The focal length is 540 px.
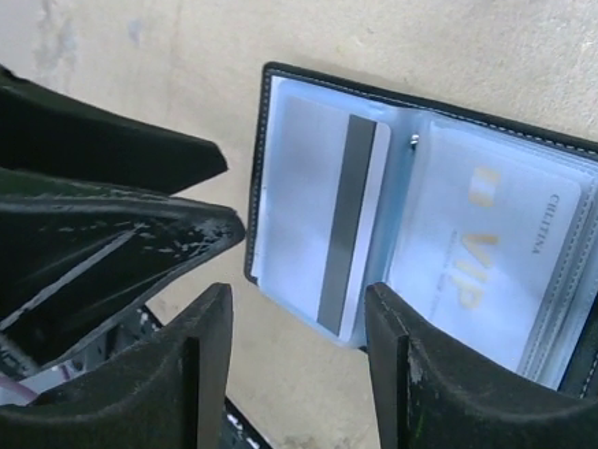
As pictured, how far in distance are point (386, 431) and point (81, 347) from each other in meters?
0.113

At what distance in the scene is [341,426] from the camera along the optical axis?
0.245 m

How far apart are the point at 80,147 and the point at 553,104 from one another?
0.521 ft

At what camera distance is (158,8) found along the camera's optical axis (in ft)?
1.003

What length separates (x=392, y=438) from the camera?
0.311 feet

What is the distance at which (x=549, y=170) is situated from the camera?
0.147 meters

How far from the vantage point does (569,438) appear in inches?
1.52

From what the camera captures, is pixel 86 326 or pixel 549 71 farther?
pixel 86 326

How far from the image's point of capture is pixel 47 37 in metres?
0.446

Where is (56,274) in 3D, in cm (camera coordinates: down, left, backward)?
(1.5, 7.3, -16.2)

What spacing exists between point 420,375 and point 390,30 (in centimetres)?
14.2

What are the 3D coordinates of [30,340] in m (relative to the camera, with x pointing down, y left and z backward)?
(0.036, 0.084, -0.168)

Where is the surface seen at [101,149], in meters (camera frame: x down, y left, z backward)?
(-0.027, 0.073, -0.199)

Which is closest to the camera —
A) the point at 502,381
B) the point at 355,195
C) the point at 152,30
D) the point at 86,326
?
the point at 502,381

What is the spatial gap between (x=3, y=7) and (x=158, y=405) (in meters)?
0.573

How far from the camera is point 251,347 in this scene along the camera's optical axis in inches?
11.44

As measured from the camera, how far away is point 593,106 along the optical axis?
0.145m

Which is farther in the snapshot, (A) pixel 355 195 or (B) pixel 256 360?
(B) pixel 256 360

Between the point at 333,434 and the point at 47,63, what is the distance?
0.385 m

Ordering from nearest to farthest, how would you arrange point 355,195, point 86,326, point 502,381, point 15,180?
point 502,381 → point 15,180 → point 86,326 → point 355,195

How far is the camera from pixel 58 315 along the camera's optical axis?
0.174 m

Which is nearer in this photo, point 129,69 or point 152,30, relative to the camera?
point 152,30

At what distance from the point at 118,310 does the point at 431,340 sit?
11.4 centimetres
